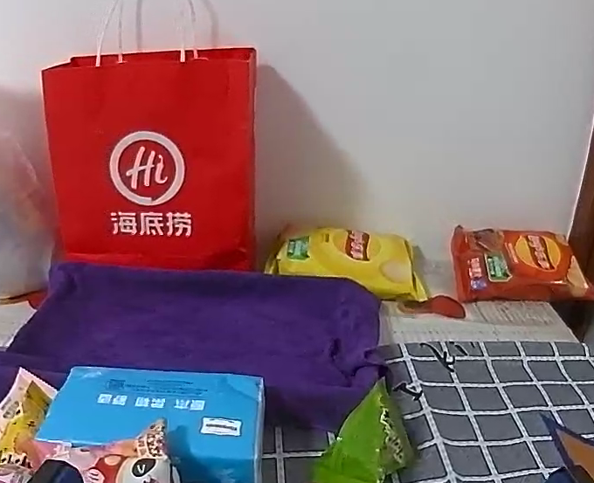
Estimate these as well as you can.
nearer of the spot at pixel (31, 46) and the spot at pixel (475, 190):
spot at pixel (31, 46)
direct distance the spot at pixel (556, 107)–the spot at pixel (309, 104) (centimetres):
33
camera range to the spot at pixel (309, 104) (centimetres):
65
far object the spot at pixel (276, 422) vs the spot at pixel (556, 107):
spot at pixel (556, 107)
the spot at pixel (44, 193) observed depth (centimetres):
63
